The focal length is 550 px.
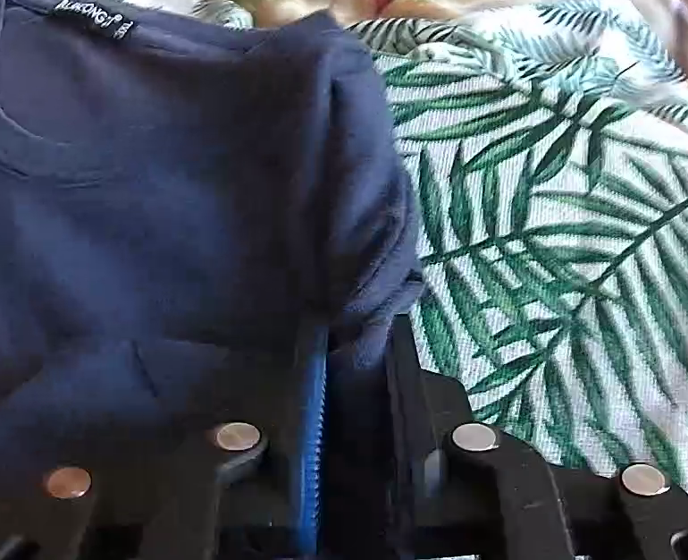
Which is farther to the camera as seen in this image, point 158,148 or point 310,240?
point 158,148

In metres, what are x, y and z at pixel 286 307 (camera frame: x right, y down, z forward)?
(-0.014, 0.007, 0.137)

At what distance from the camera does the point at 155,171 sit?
16.2 centimetres

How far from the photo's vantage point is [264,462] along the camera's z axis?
0.259 feet

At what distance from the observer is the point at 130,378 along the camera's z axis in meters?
0.13

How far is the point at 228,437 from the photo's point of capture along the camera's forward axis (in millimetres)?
80

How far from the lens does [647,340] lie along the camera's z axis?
0.426ft

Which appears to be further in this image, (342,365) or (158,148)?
(158,148)

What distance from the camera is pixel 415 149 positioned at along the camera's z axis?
0.16 m

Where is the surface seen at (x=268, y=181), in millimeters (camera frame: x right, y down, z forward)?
(-21, -27, 152)

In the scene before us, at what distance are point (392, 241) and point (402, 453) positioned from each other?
0.209 feet

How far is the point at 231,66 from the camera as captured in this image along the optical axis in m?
0.17

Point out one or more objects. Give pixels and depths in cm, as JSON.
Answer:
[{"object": "palm-leaf cloth", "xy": [573, 208], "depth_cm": 14.6}]

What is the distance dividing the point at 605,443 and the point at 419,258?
0.07 m

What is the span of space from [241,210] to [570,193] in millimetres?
94

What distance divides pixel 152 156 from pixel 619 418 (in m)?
0.15

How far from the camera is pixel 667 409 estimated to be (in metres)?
0.12
